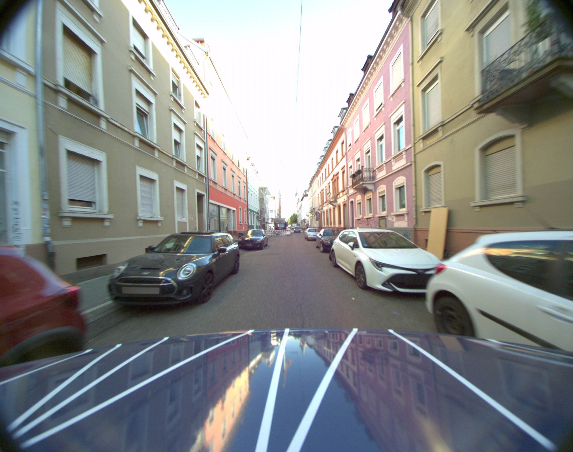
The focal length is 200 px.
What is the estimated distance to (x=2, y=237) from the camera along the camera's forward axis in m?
4.34

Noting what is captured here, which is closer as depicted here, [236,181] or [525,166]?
[525,166]

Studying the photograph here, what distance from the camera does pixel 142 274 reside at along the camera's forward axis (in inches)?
149

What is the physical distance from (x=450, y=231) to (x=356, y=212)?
34.5 feet

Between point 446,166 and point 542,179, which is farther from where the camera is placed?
point 446,166

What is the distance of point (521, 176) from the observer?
5.18 metres

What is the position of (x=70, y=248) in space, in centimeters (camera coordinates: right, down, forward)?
(-580, 53, 538)

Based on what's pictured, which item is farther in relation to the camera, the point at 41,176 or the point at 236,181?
the point at 236,181

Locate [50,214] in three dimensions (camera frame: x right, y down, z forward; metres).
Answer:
(-5.91, -0.35, 5.02)

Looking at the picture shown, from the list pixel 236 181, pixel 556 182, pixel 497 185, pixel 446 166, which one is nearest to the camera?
pixel 556 182

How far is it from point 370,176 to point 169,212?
13.9 meters

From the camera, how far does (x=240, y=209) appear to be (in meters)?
24.9

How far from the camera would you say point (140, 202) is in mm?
8295

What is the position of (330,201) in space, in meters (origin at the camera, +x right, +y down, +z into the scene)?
(5.30, -3.27, 24.80)

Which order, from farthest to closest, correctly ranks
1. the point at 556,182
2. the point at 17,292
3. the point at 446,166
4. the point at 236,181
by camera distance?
the point at 236,181 → the point at 446,166 → the point at 556,182 → the point at 17,292

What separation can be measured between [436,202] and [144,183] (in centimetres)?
1234

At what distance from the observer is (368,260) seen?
4616mm

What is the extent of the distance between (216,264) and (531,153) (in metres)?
8.23

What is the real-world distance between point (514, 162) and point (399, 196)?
19.0 ft

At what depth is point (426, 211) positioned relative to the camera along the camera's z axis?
8694mm

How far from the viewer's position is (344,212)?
73.2ft

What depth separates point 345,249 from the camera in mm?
6175

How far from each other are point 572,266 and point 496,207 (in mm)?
5675
